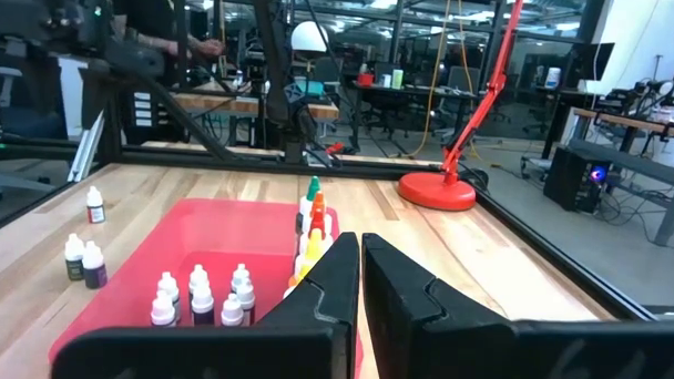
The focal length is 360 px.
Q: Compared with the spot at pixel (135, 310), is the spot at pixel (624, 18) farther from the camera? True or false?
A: true
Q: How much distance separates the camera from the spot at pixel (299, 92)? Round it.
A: 0.7 m
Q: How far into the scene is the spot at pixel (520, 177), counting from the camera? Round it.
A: 3.8 m
